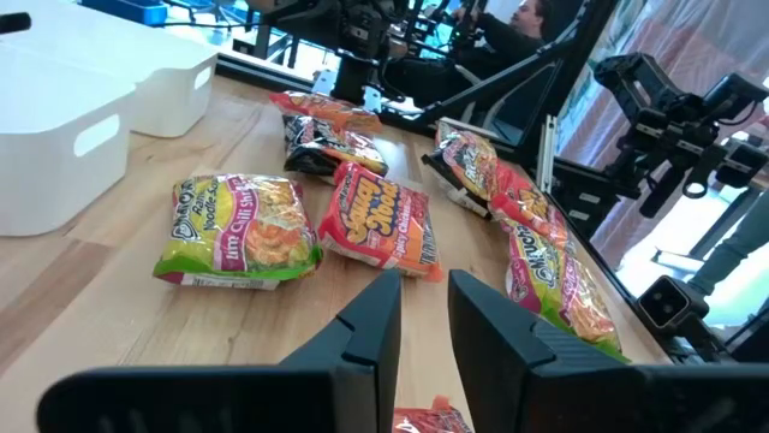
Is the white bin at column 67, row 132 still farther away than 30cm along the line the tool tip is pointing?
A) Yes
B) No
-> B
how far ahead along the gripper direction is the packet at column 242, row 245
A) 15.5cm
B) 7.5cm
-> A
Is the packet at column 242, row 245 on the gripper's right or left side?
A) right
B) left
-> B
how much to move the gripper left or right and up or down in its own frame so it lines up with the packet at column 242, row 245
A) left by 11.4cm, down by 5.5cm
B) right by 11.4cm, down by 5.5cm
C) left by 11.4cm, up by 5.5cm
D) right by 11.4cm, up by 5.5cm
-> A
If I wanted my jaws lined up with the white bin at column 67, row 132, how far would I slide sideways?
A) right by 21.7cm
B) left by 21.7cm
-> B
